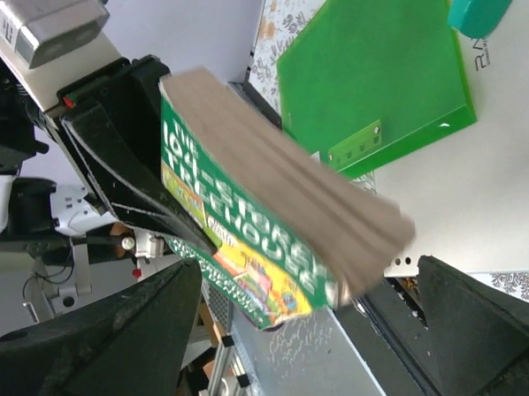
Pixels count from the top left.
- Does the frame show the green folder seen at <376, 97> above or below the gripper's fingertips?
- The green folder seen at <376, 97> appears above the gripper's fingertips in the frame.
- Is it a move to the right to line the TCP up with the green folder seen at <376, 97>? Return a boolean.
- true
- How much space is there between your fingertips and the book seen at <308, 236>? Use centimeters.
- About 1.5 centimeters.
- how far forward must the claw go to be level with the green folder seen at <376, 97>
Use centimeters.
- Looks like 29.6 centimeters.
